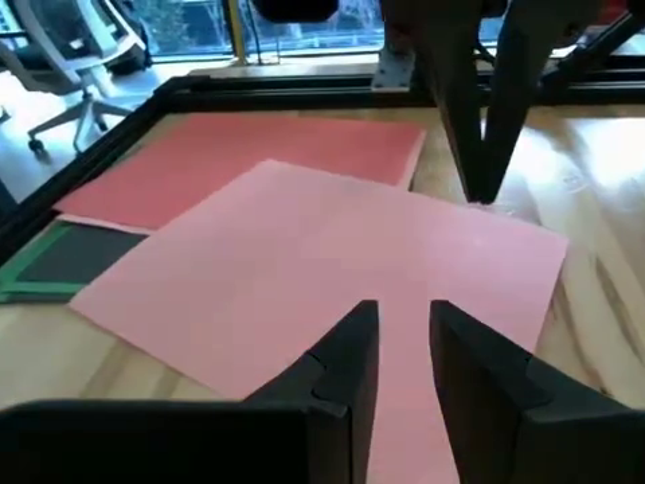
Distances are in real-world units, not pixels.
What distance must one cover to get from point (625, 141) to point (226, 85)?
50.9cm

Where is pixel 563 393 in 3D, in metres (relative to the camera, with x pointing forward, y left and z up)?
(0.058, -0.034, -0.022)

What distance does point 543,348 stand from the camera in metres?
0.254

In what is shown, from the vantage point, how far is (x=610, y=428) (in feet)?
0.123

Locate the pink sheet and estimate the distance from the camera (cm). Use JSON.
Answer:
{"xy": [335, 257], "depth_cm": 34.3}

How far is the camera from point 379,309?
0.972 ft

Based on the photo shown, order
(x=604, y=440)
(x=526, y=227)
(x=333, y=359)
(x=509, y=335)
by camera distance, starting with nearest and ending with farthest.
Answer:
(x=604, y=440) → (x=333, y=359) → (x=509, y=335) → (x=526, y=227)

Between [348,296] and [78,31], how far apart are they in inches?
93.73

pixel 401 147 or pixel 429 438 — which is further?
pixel 401 147

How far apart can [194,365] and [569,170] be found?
36.8 centimetres

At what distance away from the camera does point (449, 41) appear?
13.1cm

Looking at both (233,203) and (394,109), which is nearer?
(233,203)

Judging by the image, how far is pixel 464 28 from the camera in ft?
0.424

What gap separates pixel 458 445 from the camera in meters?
0.079

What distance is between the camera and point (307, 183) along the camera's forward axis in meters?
0.433

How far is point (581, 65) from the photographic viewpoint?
48.3 cm

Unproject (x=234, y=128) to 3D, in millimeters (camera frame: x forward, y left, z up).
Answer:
(552, 107, 140)

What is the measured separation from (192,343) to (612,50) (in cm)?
53.4
